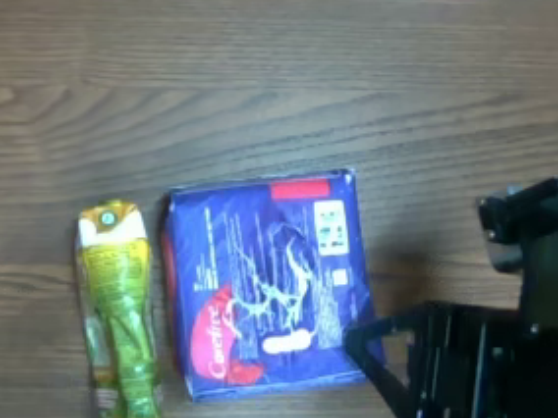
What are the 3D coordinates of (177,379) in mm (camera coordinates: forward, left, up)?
(425, 68, -112)

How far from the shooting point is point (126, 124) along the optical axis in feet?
1.444

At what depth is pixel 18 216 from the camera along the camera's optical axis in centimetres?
41.9

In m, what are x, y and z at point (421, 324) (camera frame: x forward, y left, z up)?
(0.326, -0.069, -0.057)

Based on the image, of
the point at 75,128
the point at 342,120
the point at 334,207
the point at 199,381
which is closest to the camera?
the point at 199,381

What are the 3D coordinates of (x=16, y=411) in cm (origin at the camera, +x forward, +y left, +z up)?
(40.4, 16.9, -13.0)

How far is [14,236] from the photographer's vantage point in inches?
16.42

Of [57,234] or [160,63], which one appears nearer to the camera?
[57,234]

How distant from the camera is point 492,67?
19.50 inches

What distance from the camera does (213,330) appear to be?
375 millimetres

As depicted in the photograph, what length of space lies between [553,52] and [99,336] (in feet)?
1.308

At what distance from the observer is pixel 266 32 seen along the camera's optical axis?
1.531ft

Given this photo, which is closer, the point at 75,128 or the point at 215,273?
the point at 215,273

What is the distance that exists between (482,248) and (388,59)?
0.506 feet

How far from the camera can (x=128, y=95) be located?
1.453ft

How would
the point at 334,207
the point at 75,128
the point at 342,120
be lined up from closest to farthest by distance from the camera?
1. the point at 334,207
2. the point at 75,128
3. the point at 342,120

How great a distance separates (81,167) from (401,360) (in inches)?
9.59

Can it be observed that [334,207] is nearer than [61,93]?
Yes

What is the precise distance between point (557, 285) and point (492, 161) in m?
0.192

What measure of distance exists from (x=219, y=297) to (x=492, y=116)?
0.255 m

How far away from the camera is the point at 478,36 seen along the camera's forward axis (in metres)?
0.497

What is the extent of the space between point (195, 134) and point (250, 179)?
0.050m

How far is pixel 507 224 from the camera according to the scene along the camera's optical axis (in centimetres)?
32.6
